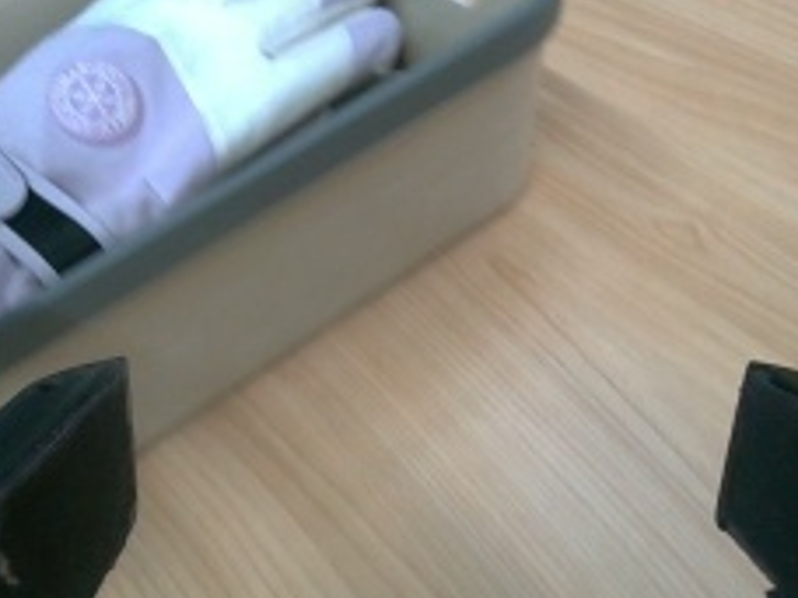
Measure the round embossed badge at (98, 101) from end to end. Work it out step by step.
True span ≈ 2.8 cm
Edges: (50, 101), (138, 101)
Span in pixels = 138 - 50 = 88 px
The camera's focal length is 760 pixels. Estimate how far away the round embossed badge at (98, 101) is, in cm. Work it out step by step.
Distance = focal length · true span / span in pixels = 760 · 2.8 / 88 = 24.2 cm
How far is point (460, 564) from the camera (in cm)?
22.4
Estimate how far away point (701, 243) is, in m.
0.274
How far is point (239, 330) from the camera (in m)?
0.246
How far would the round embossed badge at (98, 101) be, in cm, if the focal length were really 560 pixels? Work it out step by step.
Distance = focal length · true span / span in pixels = 560 · 2.8 / 88 = 17.8 cm
